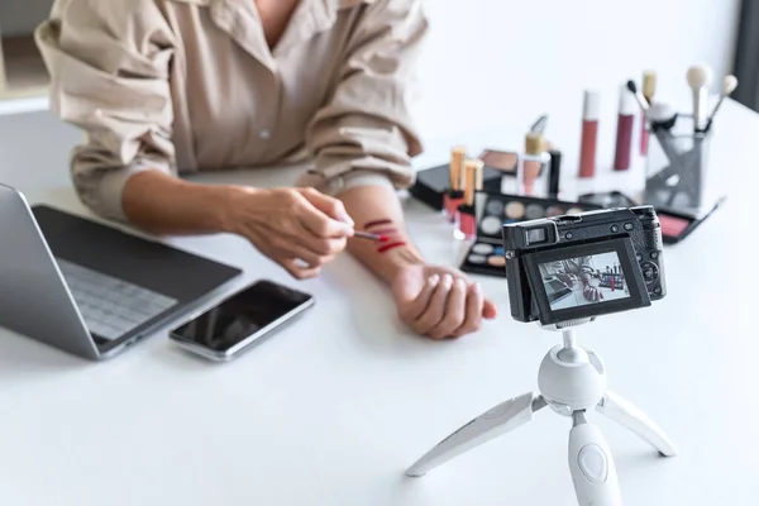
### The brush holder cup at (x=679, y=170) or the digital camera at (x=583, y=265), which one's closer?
the digital camera

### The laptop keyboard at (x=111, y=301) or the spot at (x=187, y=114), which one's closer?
the laptop keyboard at (x=111, y=301)

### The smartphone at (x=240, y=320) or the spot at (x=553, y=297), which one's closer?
the spot at (x=553, y=297)

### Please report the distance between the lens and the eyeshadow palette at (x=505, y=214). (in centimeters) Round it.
156 centimeters

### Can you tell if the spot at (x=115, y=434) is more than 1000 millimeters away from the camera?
yes

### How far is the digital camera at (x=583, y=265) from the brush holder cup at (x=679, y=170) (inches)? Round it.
21 inches

